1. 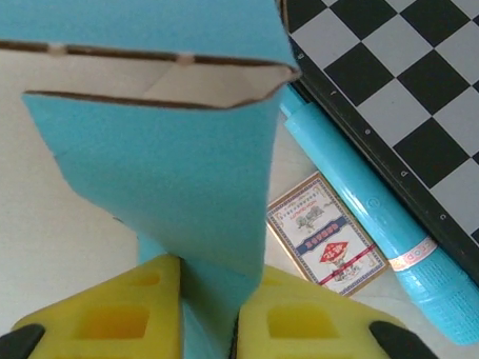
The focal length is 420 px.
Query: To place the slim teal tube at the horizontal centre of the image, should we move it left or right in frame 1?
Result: Left.
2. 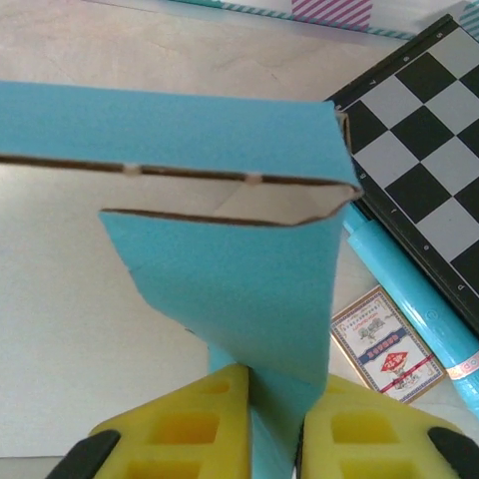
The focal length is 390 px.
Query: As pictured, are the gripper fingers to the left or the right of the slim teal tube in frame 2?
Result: Left.
